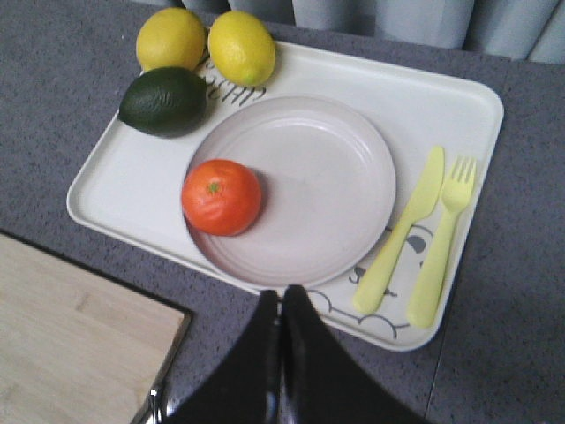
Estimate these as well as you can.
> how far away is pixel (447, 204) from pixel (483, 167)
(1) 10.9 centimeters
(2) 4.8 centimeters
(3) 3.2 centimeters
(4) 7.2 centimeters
2
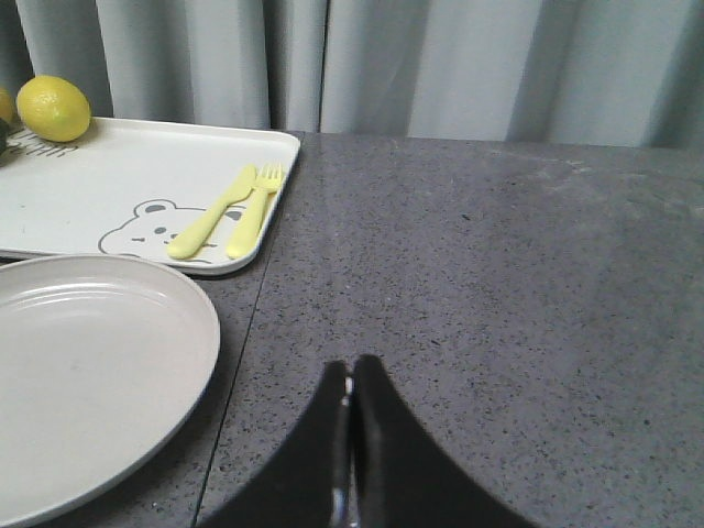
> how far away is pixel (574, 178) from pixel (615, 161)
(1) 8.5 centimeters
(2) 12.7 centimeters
1
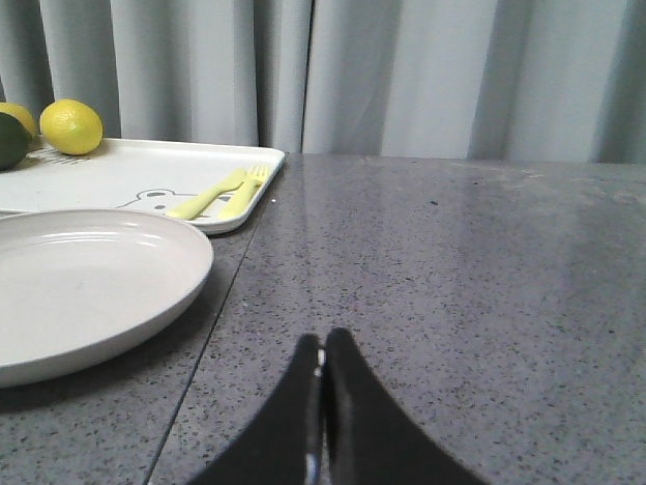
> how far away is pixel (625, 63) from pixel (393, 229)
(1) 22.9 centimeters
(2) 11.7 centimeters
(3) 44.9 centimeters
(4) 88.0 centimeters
3
